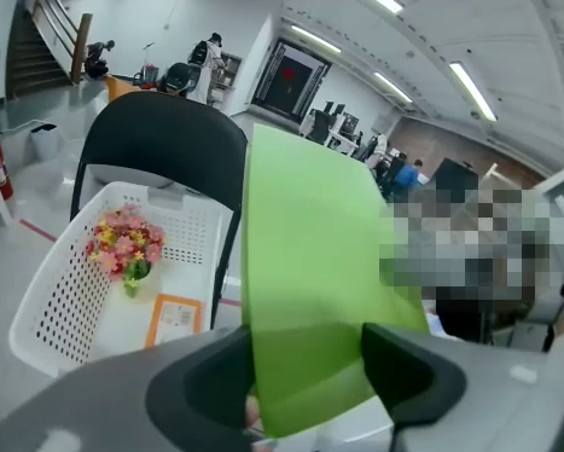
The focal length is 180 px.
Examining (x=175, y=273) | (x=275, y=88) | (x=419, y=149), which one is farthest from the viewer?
(x=275, y=88)

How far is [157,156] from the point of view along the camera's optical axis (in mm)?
369

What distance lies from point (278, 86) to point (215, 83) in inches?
135.06

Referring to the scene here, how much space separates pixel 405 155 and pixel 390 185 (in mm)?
941

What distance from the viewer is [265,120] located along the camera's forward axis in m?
4.798

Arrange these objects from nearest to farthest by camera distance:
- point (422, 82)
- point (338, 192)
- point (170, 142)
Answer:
point (338, 192)
point (170, 142)
point (422, 82)

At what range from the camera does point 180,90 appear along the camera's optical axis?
1129mm

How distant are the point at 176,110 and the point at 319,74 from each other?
6.594 m

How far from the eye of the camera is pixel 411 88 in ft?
11.219

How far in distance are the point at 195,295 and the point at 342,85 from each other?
6586 millimetres

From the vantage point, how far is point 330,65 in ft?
14.666

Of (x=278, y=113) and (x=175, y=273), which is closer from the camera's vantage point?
(x=175, y=273)

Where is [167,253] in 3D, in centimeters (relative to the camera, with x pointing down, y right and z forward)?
(6.7, -29.8, 43.9)

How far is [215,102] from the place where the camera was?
3.034m

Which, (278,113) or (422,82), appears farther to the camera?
(278,113)

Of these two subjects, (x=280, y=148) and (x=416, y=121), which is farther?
(x=416, y=121)

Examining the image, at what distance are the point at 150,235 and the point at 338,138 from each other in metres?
3.242

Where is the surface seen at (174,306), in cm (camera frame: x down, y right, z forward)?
(15.4, -21.6, 32.2)

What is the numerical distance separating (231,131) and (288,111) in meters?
6.706

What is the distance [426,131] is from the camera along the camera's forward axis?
155.94 inches

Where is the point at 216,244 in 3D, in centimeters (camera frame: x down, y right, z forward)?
(3.1, -11.2, 30.7)

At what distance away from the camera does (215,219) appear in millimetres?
398

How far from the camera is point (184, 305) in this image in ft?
1.090
